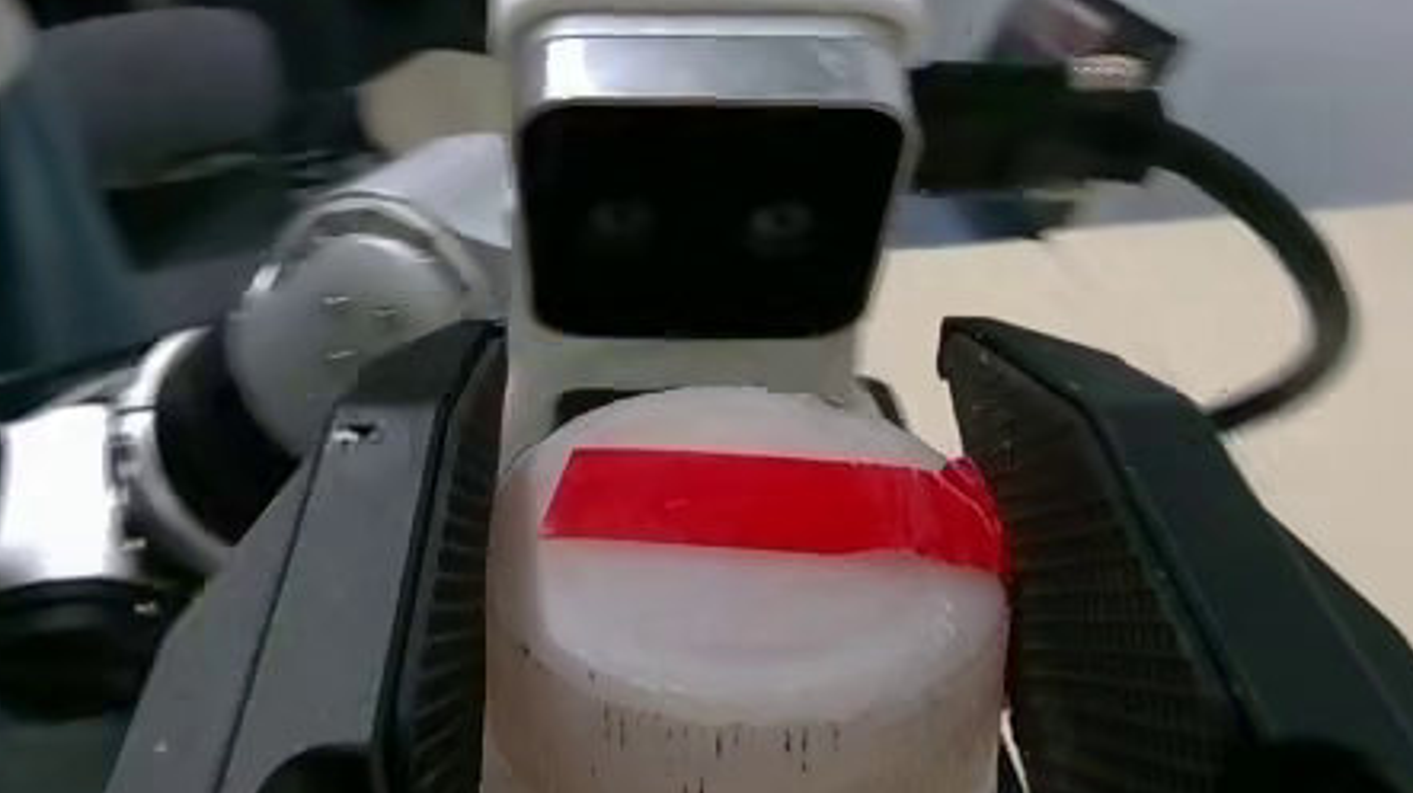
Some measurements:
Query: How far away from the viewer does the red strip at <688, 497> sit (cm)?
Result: 9.0 centimeters
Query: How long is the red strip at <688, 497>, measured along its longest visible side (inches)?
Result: 1.2 inches
